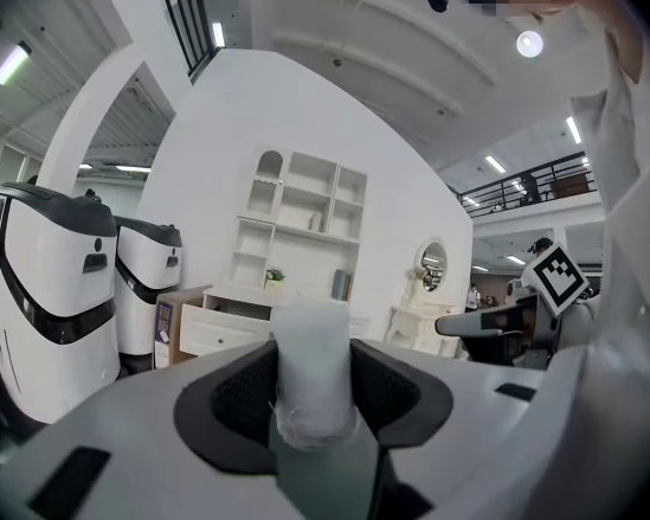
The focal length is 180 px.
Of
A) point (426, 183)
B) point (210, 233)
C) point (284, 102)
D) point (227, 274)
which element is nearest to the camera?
point (227, 274)

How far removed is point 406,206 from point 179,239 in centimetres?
221.8

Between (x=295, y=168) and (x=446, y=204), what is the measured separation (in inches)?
80.23

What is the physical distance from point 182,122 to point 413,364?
246.1 centimetres

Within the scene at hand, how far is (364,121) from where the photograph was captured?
5.954ft

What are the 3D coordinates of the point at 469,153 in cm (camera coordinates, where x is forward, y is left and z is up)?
(404.3, -434.9, 311.9)

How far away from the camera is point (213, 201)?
54.02 inches

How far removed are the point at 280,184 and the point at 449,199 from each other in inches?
89.75

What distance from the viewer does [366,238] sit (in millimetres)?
1749

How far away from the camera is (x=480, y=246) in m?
4.496

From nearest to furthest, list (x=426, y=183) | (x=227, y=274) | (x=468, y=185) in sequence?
1. (x=227, y=274)
2. (x=426, y=183)
3. (x=468, y=185)

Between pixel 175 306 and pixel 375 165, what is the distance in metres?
2.154

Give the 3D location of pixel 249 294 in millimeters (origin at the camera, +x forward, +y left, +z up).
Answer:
(1044, 468, -216)

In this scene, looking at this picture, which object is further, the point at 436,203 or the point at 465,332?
the point at 436,203

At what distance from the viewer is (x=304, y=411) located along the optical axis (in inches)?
3.69

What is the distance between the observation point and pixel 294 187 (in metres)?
1.329

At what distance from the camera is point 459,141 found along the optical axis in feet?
13.552

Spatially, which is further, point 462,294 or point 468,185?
point 468,185

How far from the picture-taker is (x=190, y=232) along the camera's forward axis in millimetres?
1316

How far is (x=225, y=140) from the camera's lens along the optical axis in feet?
4.561

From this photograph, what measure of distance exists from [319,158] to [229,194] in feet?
2.807

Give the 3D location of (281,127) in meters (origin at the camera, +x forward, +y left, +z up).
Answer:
(1.531, 0.434, 1.356)

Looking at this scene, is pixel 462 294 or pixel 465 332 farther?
pixel 462 294
